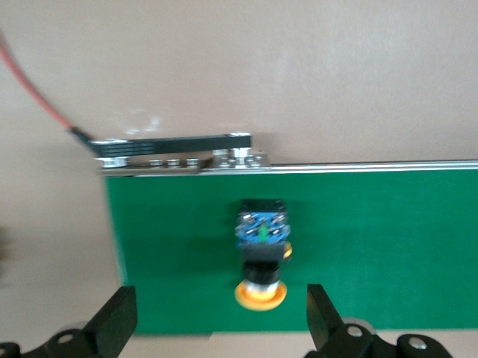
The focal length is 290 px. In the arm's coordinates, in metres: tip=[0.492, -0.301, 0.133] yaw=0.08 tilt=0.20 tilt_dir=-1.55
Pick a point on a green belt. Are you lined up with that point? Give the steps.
Green belt: pixel (388, 246)
Where the gripper would land: (229, 234)
Error right in the image: about 0.130 m
Error up in the image: about -0.013 m
Image right, in the arm's axes = (cos(yaw), sin(yaw)) = (cos(0.08), sin(0.08)) = (0.997, 0.080)
Image up, in the arm's axes = (-sin(yaw), cos(yaw)) = (-0.080, 0.997)
Move = error right * image right + error up * image up = 0.130 * (0.997, 0.080) + (-0.013) * (-0.080, 0.997) = (0.131, -0.003) m
New position = tip + move = (0.492, -0.301) + (0.131, -0.003) = (0.623, -0.304) m
Length of the move = sqrt(0.131^2 + (-0.003)^2) = 0.131 m
Lined up (within 0.02 m)? 0.131 >= 0.02, so no
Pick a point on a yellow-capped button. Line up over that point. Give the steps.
Yellow-capped button: pixel (261, 250)
Where the gripper would land: (229, 234)
Error right in the image: about 0.025 m
Error up in the image: about -0.001 m
Image right, in the arm's axes = (cos(yaw), sin(yaw)) = (cos(0.08), sin(0.08)) = (0.997, 0.080)
Image up, in the arm's axes = (-sin(yaw), cos(yaw)) = (-0.080, 0.997)
Move = error right * image right + error up * image up = 0.025 * (0.997, 0.080) + (-0.001) * (-0.080, 0.997) = (0.025, 0.001) m
New position = tip + move = (0.492, -0.301) + (0.025, 0.001) = (0.517, -0.300) m
Length of the move = sqrt(0.025^2 + 0.001^2) = 0.025 m
Lined up before the move (within 0.02 m)? 0.025 >= 0.02, so no
